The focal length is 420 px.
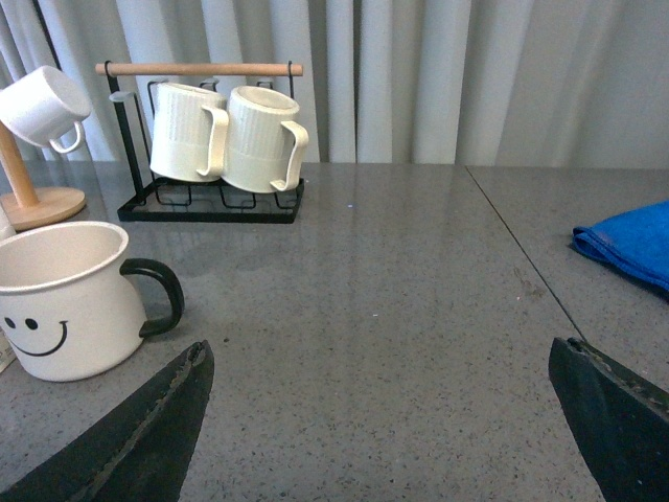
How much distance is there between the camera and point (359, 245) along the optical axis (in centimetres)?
48.1

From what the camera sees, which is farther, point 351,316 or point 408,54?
point 408,54

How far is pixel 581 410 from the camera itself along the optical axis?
3.48 inches

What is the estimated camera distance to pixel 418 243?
1.596 feet

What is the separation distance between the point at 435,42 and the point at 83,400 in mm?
664

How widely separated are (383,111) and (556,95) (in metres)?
0.298

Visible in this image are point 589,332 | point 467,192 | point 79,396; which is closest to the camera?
point 79,396

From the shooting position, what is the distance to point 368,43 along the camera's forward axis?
2.145 ft

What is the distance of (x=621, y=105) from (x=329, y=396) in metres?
0.743

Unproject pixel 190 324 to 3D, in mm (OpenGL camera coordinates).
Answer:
(-123, -59, -355)

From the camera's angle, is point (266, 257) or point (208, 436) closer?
point (208, 436)

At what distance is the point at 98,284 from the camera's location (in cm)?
27.5

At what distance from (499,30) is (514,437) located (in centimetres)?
61.4

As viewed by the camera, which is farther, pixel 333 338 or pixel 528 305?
pixel 528 305

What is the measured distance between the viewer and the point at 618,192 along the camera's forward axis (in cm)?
62.7

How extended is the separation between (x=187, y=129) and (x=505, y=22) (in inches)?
19.91

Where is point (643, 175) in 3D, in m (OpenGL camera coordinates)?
(0.523, 0.137, -0.698)

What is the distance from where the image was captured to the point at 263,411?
0.277 metres

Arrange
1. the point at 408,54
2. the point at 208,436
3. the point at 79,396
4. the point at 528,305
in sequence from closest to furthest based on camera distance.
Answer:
the point at 208,436, the point at 79,396, the point at 528,305, the point at 408,54

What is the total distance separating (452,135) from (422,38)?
0.541ft

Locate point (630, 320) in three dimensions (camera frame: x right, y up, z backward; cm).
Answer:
(25.9, -5.6, -36.1)

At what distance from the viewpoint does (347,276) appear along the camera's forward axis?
16.70 inches

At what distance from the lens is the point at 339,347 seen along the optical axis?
33.2 centimetres
